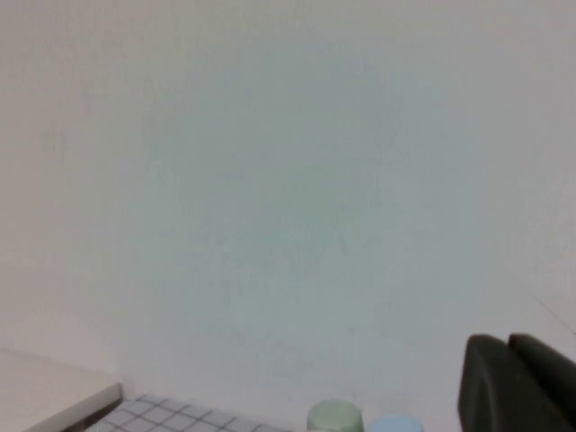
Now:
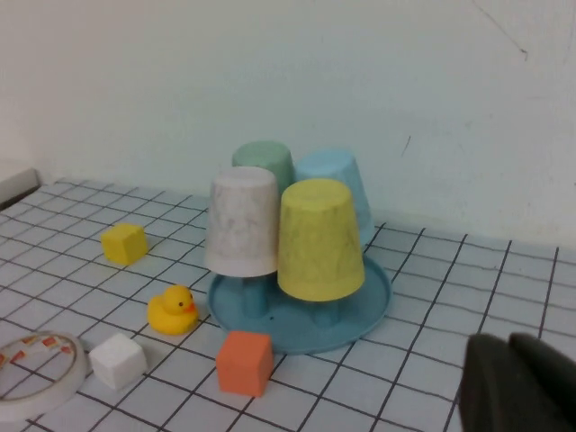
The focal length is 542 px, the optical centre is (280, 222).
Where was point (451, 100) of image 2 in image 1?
hidden
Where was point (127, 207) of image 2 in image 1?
out of view
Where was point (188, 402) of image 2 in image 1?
out of view
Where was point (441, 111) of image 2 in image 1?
hidden
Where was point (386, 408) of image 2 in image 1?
out of view
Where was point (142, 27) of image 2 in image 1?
[231, 275]
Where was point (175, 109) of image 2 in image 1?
[253, 343]
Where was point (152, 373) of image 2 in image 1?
out of view
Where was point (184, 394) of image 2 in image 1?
out of view
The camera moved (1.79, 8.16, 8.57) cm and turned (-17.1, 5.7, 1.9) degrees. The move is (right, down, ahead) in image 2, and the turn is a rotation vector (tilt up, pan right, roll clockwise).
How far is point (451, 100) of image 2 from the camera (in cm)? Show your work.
In image 1: hidden, so can't triangulate
Depth ≈ 51.6 cm
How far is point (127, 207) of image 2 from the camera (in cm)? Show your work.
In image 1: out of view, so can't triangulate
Depth ≈ 66.5 cm
